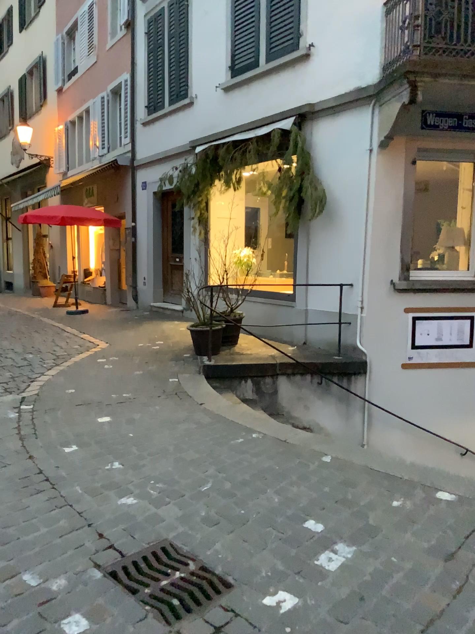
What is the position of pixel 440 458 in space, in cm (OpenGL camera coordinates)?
(129, -94, -332)

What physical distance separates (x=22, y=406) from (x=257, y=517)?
259cm

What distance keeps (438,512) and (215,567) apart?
47.5 inches

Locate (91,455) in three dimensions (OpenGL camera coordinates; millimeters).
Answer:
(-960, -963, -3467)

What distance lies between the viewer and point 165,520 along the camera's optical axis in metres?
2.71

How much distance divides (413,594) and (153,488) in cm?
151

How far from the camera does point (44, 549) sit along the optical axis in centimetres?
242

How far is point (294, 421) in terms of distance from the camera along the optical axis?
13.7 ft

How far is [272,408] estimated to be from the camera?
4473 mm

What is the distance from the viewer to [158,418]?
165 inches

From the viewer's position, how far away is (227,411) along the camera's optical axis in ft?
14.5

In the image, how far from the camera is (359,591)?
85.4 inches

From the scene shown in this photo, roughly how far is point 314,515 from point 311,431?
1224mm

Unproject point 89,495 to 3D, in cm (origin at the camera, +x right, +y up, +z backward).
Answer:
(-83, -104, -294)

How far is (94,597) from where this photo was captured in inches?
83.7

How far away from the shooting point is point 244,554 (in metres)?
2.44
